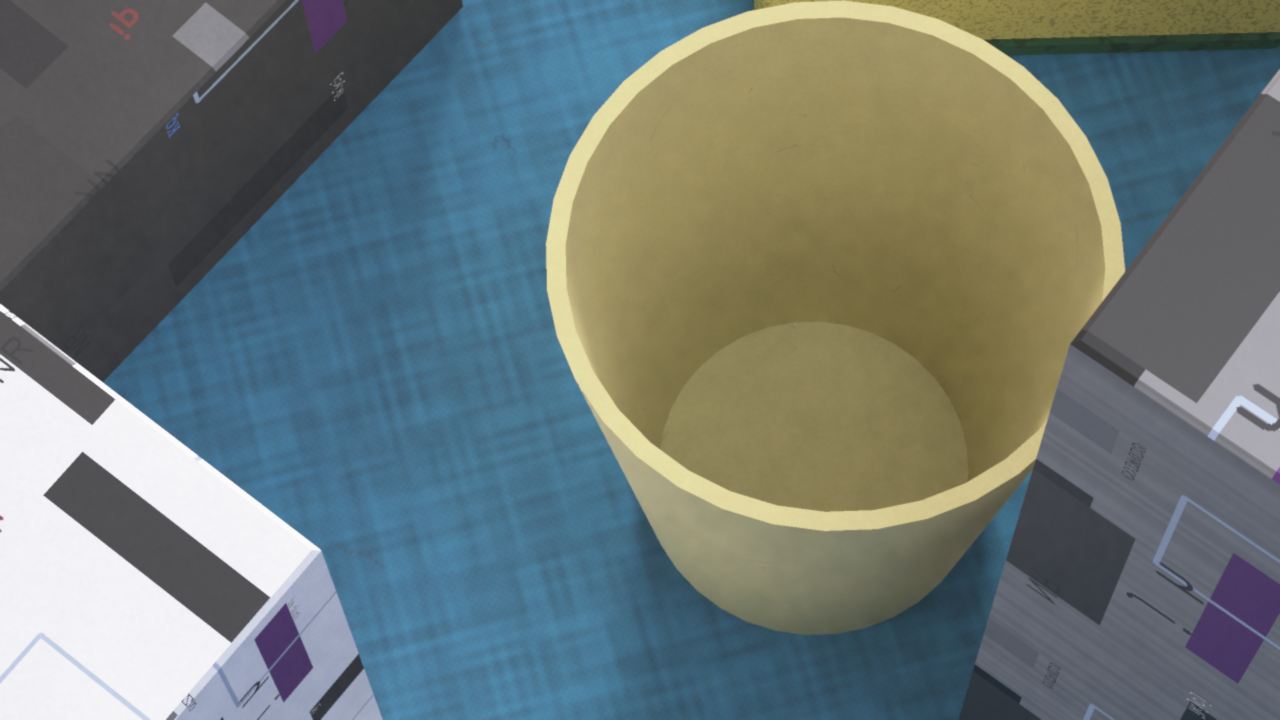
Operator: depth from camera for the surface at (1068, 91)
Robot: 59.9 centimetres
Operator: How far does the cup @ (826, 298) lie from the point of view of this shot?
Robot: 57.0 centimetres
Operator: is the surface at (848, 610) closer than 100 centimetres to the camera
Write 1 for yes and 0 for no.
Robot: 1
